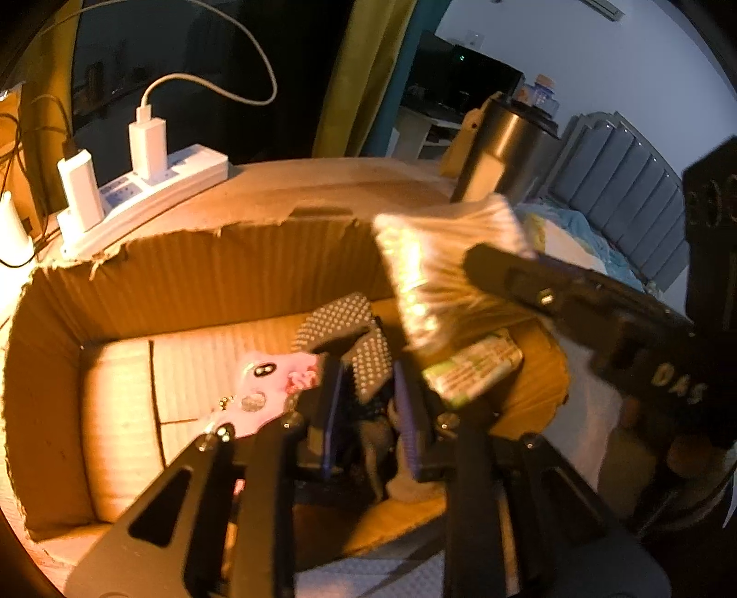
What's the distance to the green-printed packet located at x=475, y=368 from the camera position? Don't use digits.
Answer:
five inches
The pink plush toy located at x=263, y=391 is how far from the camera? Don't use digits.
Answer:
four inches
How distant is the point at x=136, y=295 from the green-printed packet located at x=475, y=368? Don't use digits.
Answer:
seven inches
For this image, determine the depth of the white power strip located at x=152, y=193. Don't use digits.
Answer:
seven inches
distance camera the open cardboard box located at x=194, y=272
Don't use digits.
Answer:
five inches
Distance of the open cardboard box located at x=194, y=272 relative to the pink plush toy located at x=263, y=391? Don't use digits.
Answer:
three inches
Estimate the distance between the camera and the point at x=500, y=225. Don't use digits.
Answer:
five inches
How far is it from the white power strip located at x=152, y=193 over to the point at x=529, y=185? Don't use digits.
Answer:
fifteen inches
